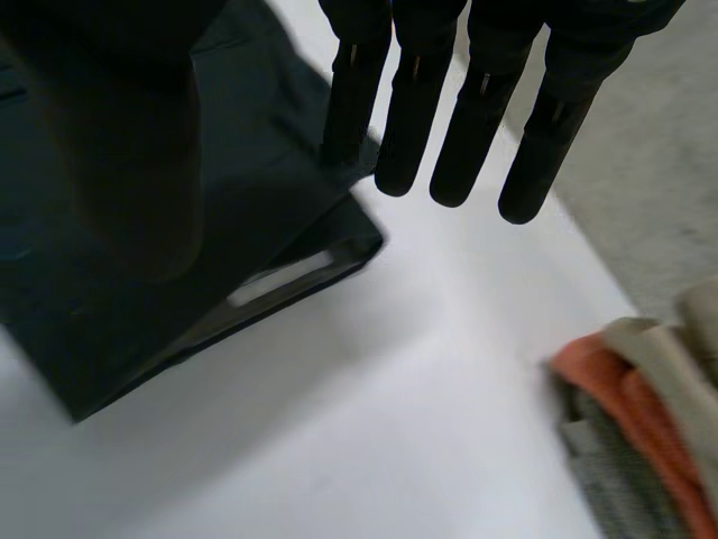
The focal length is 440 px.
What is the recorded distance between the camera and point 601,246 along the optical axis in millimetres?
574

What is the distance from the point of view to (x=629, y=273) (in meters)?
0.564

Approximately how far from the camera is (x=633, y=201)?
0.541 metres

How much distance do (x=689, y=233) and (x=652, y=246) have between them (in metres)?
0.040

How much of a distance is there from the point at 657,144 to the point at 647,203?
0.229 feet

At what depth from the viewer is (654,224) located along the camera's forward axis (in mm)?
531

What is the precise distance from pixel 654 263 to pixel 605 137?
0.169m

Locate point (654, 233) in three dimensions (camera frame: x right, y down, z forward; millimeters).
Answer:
(364, -40, 533)

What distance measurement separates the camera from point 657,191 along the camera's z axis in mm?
522

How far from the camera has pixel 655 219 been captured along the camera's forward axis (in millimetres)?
529

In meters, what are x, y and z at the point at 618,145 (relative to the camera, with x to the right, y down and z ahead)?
(0.327, -0.149, 0.544)

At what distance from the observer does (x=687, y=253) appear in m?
0.519

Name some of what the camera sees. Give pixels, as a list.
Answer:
- garment (269, 213)

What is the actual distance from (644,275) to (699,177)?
0.423 ft

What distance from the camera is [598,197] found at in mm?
567
